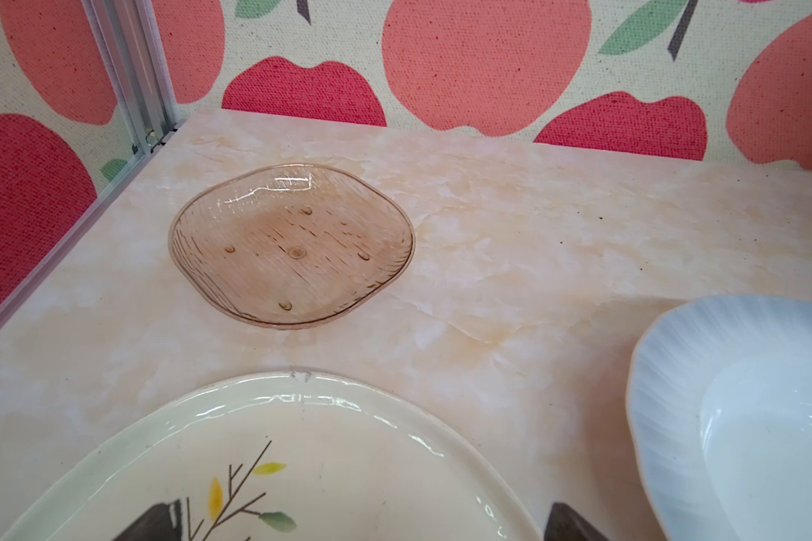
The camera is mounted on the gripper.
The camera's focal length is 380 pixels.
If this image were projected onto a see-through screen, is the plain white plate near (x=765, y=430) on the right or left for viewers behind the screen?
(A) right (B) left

B

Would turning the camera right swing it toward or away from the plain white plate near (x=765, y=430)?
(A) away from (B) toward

B

